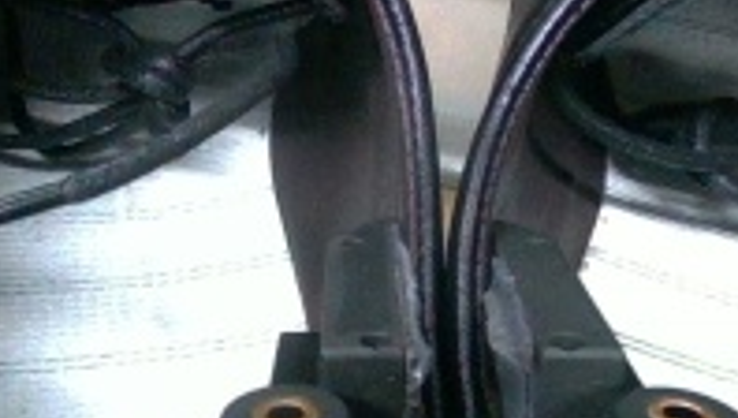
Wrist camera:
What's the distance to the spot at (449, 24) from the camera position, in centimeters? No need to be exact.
28
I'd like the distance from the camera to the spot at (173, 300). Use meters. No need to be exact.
0.20
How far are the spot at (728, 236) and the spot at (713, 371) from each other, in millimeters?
36
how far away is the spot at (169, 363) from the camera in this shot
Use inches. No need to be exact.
8
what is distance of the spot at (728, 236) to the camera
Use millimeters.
208
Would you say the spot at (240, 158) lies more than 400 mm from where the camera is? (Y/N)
N
